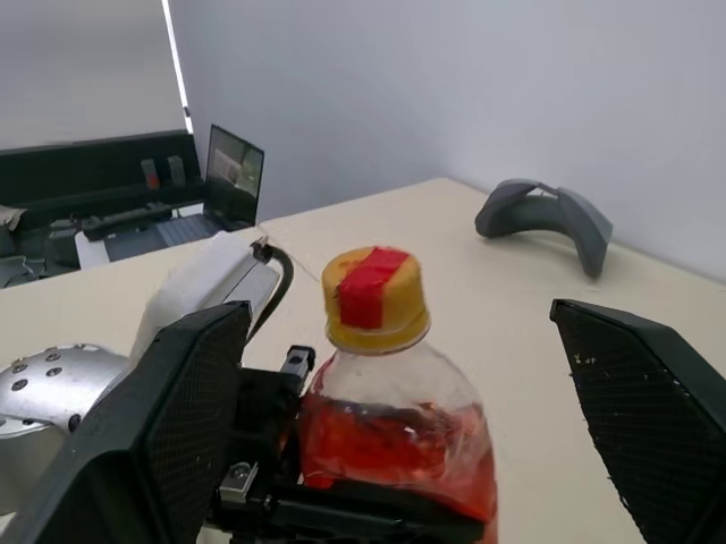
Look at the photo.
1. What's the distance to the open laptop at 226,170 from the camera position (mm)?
approximately 955 millimetres
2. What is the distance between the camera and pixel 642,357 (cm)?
approximately 7.2 centimetres
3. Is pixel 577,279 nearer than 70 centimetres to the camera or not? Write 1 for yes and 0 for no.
1
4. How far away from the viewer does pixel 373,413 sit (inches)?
approximately 5.1 inches
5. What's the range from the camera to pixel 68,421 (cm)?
approximately 18.2 centimetres
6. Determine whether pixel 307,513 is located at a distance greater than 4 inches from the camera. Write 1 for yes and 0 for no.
1
